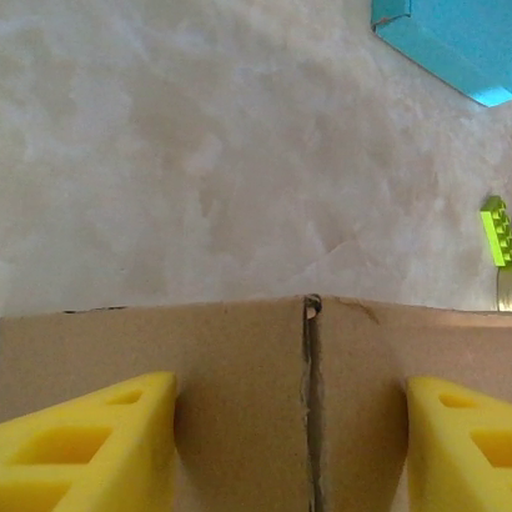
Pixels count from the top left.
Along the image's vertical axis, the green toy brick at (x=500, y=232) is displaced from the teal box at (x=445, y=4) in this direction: down.
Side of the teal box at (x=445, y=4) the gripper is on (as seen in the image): left
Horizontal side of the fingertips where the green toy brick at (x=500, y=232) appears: right
